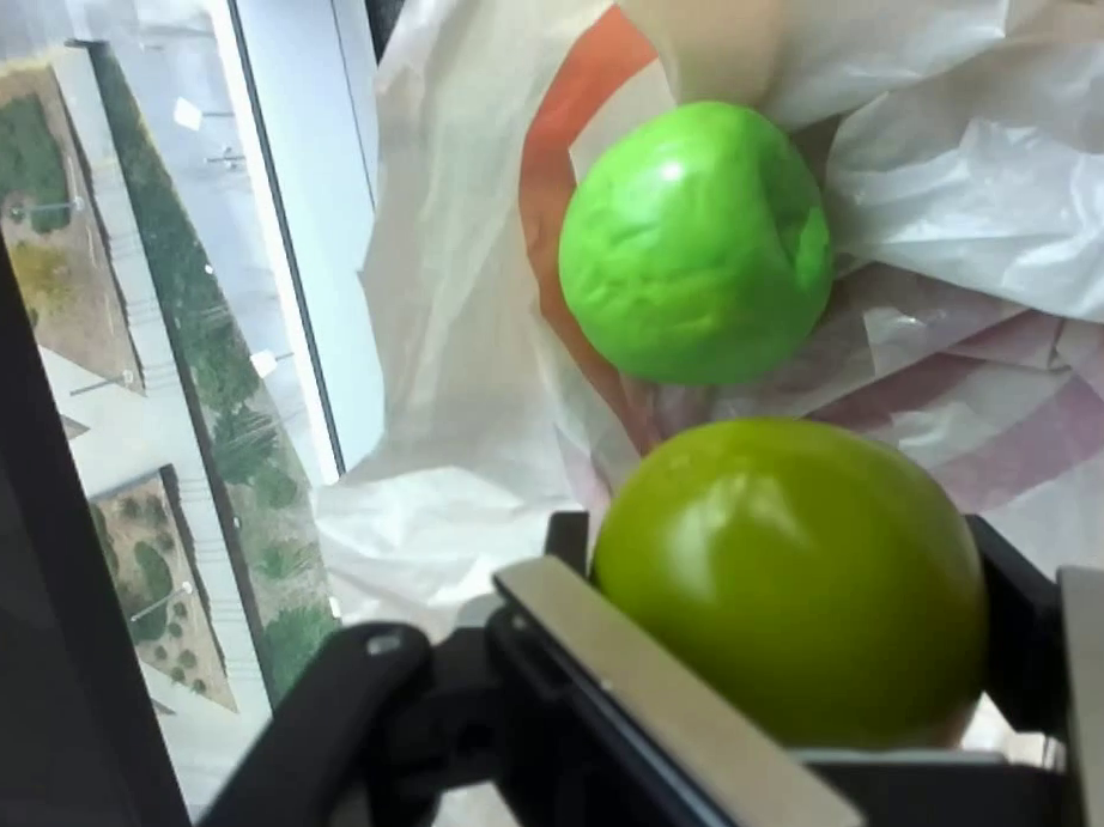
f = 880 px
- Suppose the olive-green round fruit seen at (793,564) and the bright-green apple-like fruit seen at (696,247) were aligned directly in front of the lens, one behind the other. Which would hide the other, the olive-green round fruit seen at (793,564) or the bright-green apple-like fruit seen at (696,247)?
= the olive-green round fruit
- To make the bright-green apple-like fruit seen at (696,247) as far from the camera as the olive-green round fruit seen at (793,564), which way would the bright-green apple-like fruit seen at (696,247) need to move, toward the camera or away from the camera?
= toward the camera
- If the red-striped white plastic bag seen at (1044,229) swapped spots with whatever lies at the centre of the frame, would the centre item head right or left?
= right
